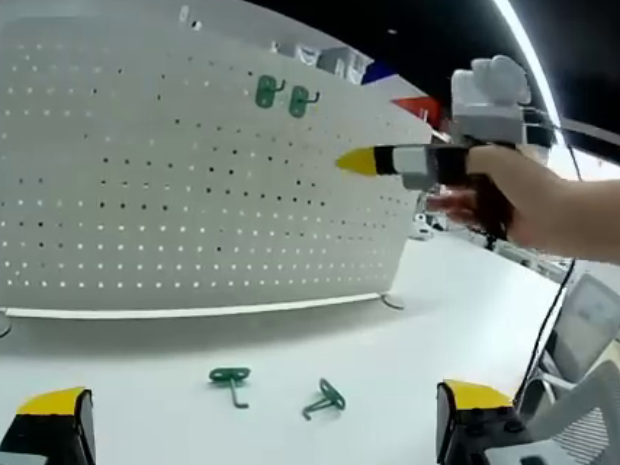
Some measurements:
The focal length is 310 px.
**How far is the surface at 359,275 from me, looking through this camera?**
Approximately 57.2 centimetres.

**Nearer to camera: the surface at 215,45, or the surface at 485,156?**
The surface at 485,156.

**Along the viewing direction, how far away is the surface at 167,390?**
Approximately 25.4 centimetres.

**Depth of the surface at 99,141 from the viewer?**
Approximately 26.7 centimetres.

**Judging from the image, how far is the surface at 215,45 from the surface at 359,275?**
Approximately 44.9 centimetres.

